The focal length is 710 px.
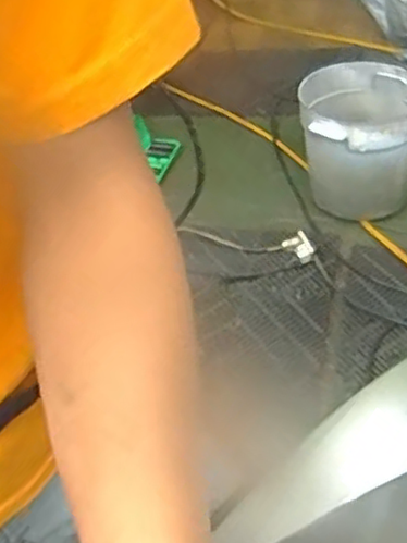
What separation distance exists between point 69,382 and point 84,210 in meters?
0.080

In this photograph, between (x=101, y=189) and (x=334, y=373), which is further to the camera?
(x=334, y=373)

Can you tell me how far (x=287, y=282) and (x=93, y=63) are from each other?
1.434 m

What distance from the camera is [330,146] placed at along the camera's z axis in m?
1.665

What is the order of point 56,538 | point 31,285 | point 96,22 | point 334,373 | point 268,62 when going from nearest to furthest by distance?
point 96,22
point 31,285
point 56,538
point 334,373
point 268,62

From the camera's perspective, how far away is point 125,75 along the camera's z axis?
0.291 meters

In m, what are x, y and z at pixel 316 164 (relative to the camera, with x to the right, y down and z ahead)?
(0.288, -0.274, 1.792)

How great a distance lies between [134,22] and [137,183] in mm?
85

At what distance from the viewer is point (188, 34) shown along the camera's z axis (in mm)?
295

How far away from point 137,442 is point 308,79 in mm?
1617

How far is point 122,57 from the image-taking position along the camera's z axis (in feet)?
0.942

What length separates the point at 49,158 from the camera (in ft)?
1.113

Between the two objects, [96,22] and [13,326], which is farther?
[13,326]

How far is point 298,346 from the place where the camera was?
157.2 centimetres

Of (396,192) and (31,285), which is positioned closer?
(31,285)

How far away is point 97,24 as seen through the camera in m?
0.275

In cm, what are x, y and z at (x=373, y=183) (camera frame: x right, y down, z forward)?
(41.7, -21.6, 170.9)

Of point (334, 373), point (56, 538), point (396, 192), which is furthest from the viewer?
point (396, 192)

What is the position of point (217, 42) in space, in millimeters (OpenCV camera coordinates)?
(48, -855, 2596)

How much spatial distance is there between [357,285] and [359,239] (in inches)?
6.16

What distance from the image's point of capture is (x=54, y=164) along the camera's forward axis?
1.110 ft

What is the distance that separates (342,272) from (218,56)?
1.123 metres

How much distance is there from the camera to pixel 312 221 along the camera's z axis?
1.827 meters
